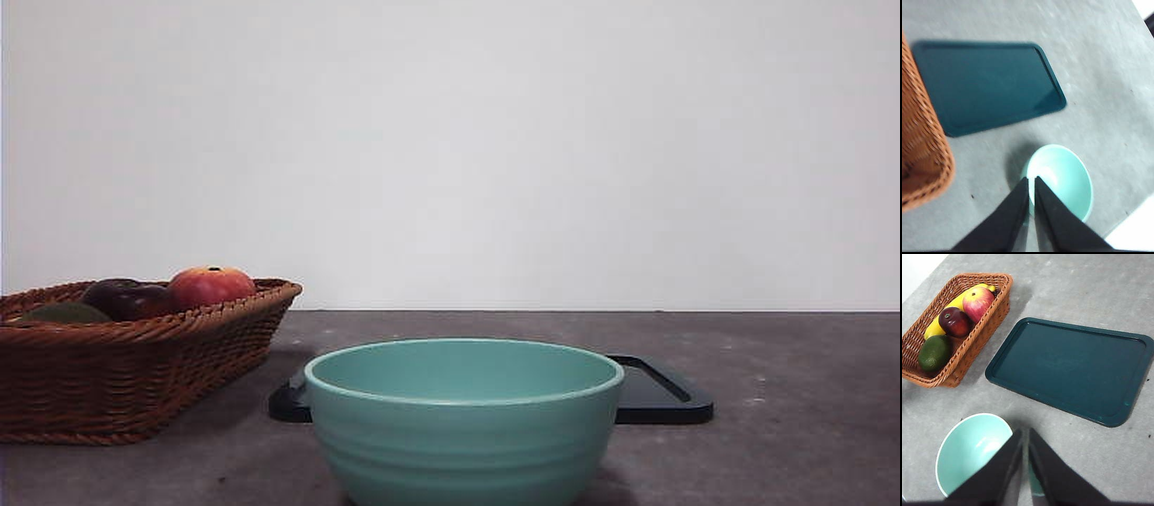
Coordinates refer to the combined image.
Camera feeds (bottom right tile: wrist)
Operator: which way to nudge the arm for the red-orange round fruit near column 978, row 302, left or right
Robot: The red-orange round fruit near column 978, row 302? left.
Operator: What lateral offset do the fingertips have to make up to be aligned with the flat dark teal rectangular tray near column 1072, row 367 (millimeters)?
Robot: It's 81 mm to the right.
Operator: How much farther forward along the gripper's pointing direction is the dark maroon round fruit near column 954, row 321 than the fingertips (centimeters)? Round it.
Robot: Still 40 cm.
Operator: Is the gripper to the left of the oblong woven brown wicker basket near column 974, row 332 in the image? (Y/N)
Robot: N
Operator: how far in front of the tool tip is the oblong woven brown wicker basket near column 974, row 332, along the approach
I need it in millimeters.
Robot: Still 341 mm.
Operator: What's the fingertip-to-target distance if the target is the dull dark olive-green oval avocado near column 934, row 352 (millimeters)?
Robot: 400 mm in a straight line.
